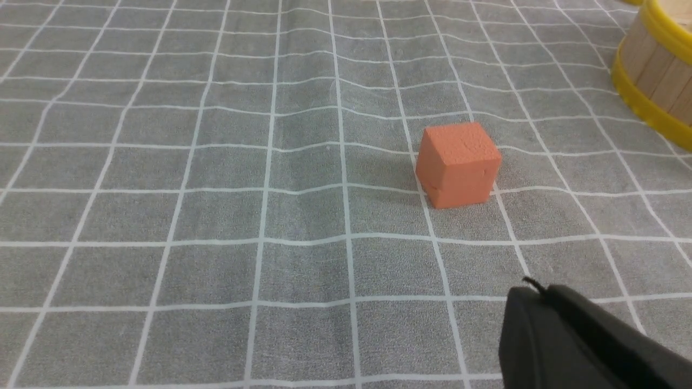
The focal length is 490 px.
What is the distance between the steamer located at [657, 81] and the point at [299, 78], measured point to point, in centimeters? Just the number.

27.4

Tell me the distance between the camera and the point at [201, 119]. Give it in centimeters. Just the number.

34.9

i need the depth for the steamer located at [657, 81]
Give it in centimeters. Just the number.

36.9

